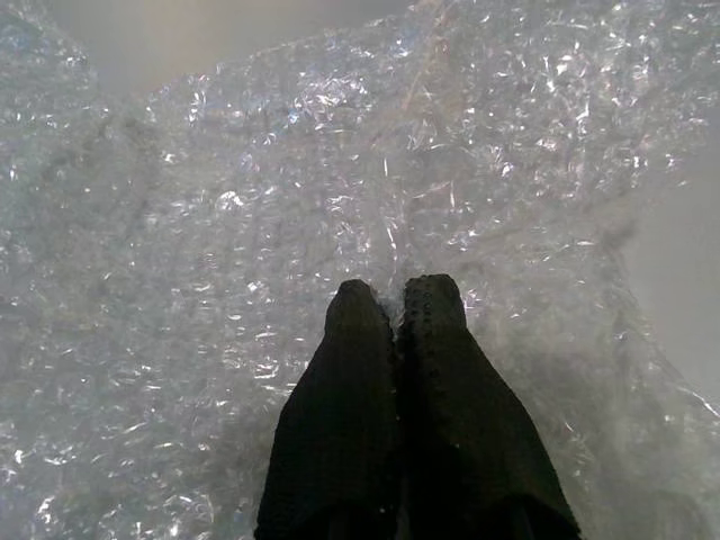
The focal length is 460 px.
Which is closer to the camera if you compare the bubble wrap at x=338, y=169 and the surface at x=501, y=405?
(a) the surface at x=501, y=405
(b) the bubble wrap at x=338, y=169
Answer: (a)
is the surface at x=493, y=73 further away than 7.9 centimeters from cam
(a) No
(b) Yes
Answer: (b)
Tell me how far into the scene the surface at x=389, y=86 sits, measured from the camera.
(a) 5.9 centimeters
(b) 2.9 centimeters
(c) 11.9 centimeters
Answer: (c)
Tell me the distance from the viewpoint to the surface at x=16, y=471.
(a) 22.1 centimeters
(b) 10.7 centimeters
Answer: (b)
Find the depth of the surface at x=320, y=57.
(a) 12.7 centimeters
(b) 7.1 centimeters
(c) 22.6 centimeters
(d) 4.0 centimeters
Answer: (a)
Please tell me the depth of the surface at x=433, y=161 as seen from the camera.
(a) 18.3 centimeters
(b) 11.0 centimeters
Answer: (b)
